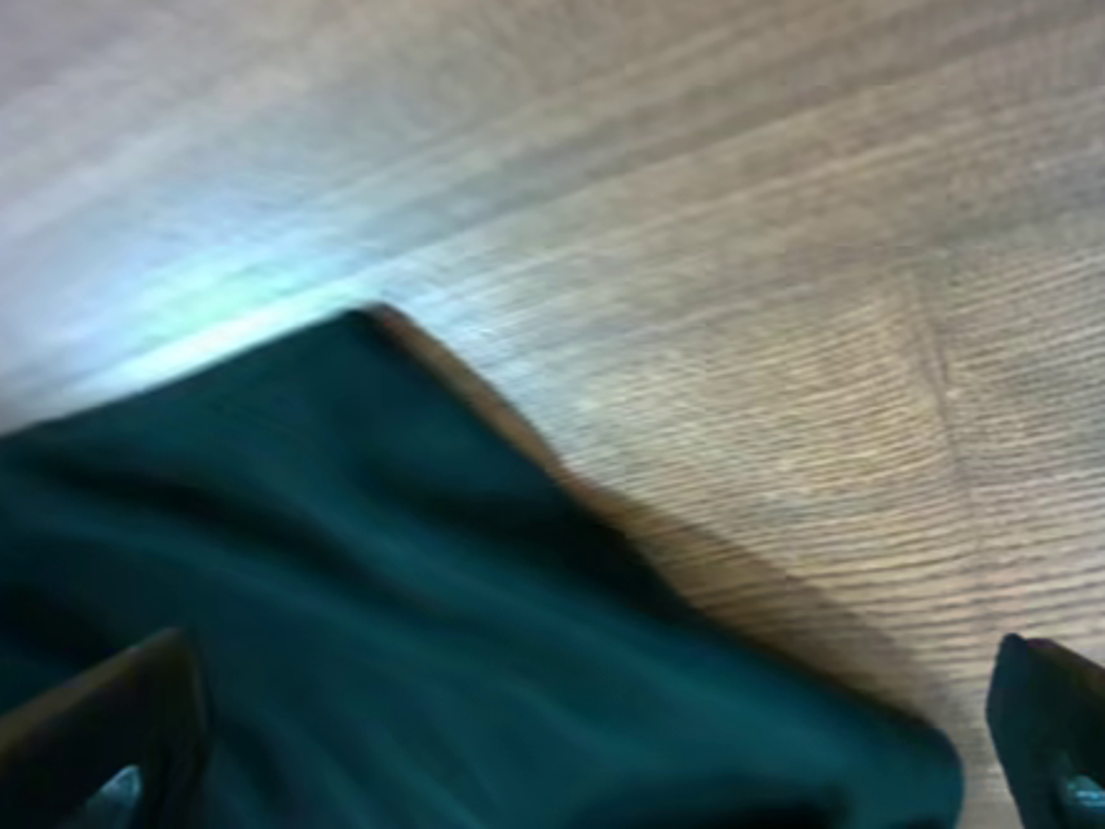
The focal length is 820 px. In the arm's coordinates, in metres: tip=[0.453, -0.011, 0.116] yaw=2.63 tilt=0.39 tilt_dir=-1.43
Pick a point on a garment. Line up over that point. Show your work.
Garment: pixel (470, 677)
Going straight down, the gripper lands at: (737, 451)
Error right in the image ~ -0.078 m
Error up in the image ~ -0.074 m
Image right, in the arm's axes = (cos(yaw), sin(yaw)) = (cos(2.63), sin(2.63)) = (-0.872, 0.490)
Image up, in the arm's axes = (-sin(yaw), cos(yaw)) = (-0.490, -0.872)
Move = error right * image right + error up * image up = -0.078 * (-0.872, 0.490) + (-0.074) * (-0.490, -0.872) = (0.104, 0.026) m
Target = tip + move = (0.453, -0.011) + (0.104, 0.026) = (0.557, 0.015) m
Distance to move = sqrt(0.104**2 + 0.026**2) = 0.107 m
Lined up before the move (within 0.02 m)? 0.107 >= 0.02, so no
